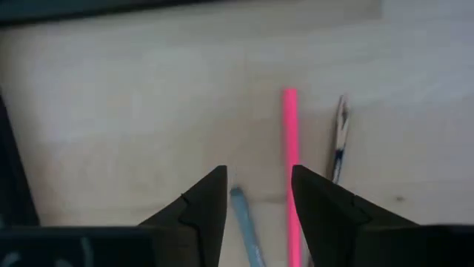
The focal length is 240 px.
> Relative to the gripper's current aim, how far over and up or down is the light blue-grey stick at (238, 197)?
0.4 in left; 1.2 in down.
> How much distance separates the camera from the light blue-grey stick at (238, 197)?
About 5.8 in.
